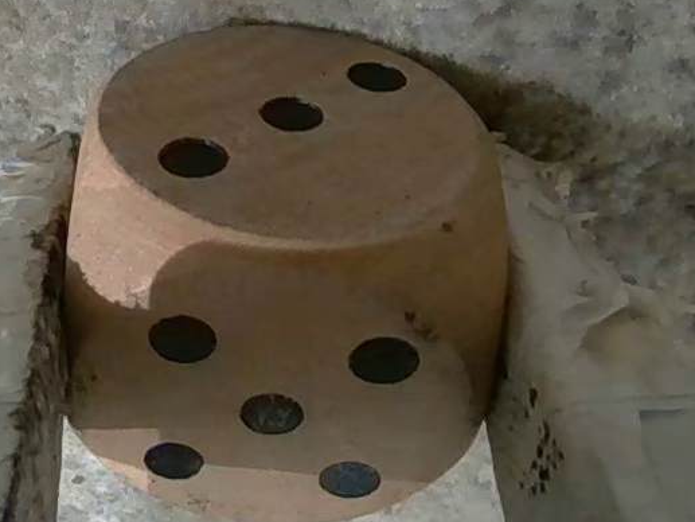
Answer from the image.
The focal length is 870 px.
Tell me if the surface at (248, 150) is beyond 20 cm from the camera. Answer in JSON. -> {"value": false}
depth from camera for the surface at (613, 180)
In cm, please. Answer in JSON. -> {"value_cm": 12.9}
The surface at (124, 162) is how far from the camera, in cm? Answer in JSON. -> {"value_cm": 9.6}
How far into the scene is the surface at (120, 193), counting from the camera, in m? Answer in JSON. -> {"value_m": 0.094}
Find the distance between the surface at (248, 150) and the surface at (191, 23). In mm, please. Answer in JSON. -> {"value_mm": 35}
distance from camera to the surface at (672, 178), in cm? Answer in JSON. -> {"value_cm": 12.6}
